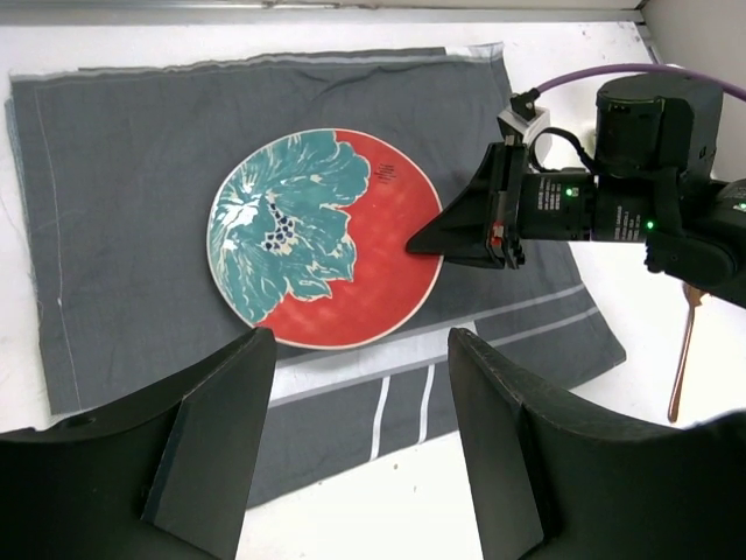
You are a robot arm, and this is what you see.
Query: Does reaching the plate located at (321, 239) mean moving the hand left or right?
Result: left
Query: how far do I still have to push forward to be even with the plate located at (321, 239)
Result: 230mm
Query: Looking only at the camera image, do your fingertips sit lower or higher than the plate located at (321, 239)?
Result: lower
